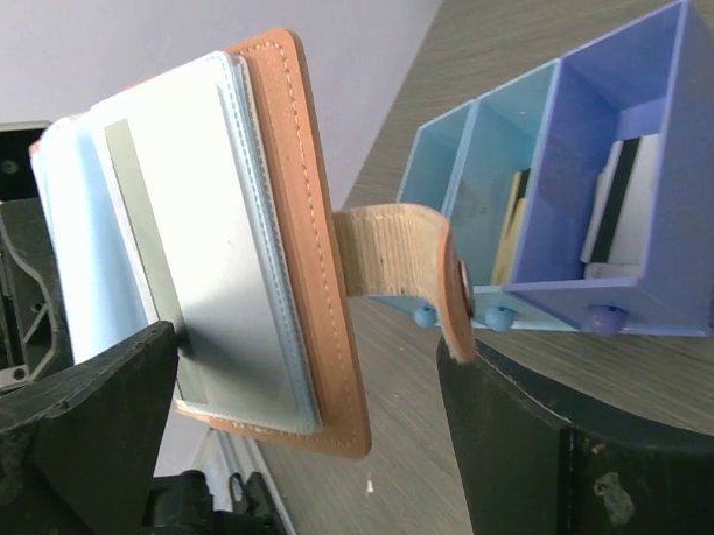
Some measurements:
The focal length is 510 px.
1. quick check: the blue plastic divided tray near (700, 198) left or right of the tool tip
Right
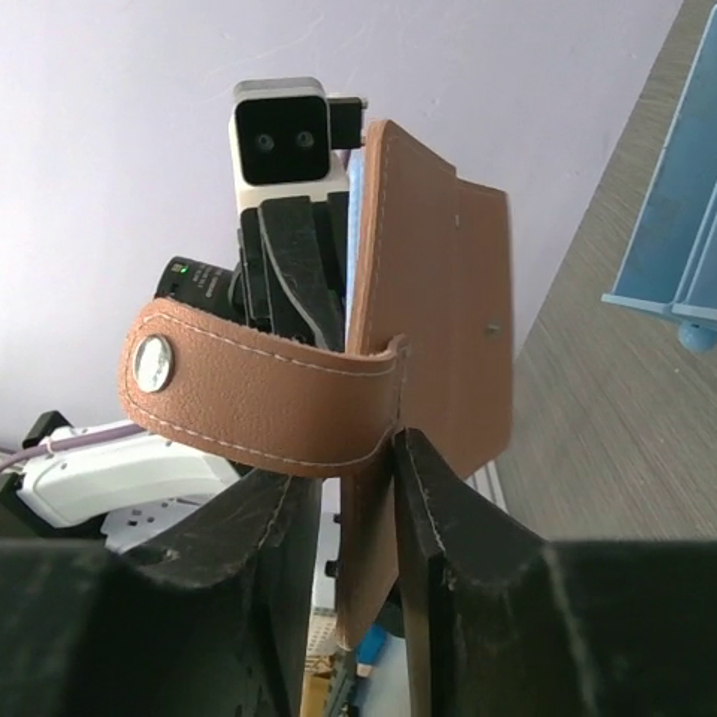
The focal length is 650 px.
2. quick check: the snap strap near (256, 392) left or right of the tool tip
Left
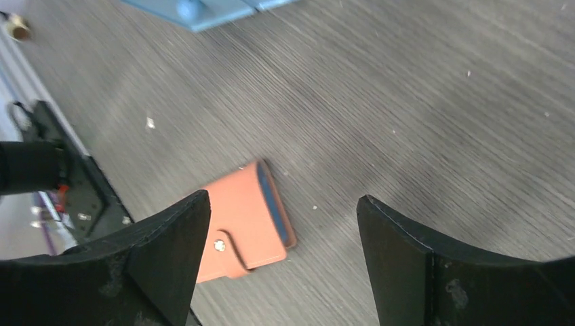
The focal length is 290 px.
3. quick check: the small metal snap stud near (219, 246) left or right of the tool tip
Left
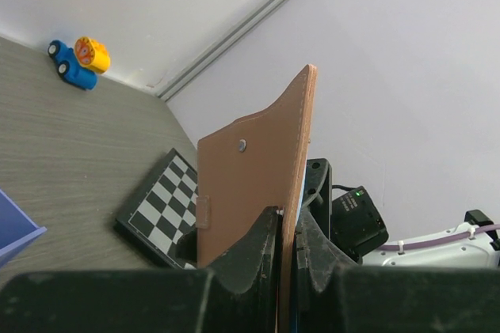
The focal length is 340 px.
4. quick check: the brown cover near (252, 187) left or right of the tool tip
Left
